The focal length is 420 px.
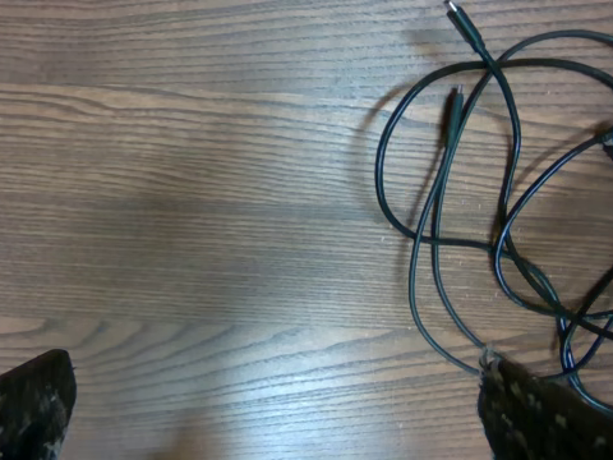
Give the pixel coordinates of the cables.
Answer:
[538, 274]

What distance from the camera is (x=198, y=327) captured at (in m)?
0.30

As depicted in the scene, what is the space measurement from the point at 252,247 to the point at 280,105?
0.326ft

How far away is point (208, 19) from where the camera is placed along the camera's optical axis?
0.861 ft

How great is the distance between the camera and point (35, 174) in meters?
0.27

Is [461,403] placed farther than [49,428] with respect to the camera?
Yes

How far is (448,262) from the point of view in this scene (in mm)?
311

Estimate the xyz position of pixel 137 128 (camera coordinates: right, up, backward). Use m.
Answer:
(-0.113, 0.068, -0.271)

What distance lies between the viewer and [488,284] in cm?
31.7

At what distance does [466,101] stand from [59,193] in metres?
0.29

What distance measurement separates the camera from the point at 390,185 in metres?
0.29

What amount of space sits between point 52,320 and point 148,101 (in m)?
0.17

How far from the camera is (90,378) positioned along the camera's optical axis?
0.30 m

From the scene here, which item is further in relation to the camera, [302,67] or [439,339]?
[439,339]

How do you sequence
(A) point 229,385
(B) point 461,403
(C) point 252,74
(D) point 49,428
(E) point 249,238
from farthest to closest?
(B) point 461,403
(A) point 229,385
(E) point 249,238
(C) point 252,74
(D) point 49,428

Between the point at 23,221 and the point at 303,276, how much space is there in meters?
0.20

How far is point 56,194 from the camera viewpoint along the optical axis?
275mm

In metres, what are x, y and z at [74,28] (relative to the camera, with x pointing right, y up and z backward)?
(-0.148, 0.129, -0.256)
